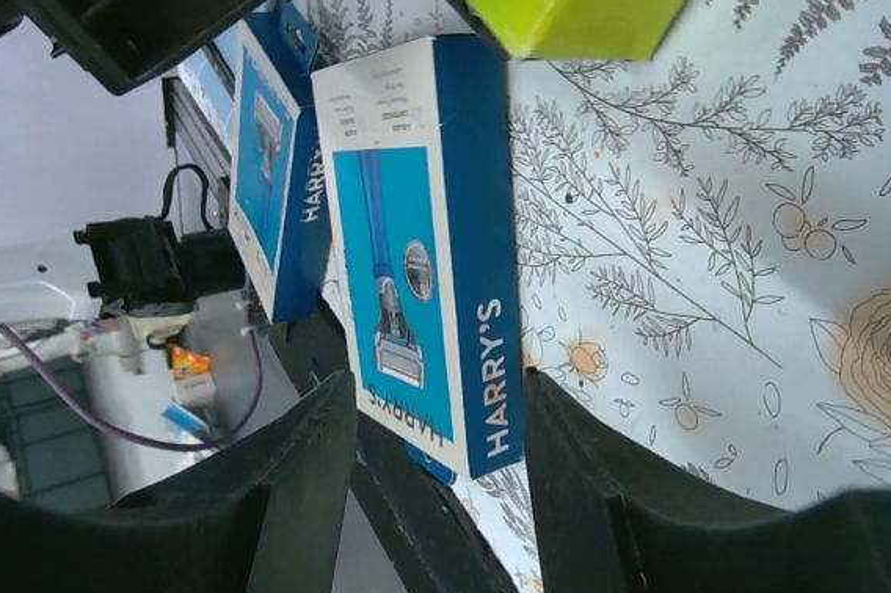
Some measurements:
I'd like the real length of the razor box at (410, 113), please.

approximately 7.3 inches

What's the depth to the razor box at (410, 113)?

approximately 9.9 inches

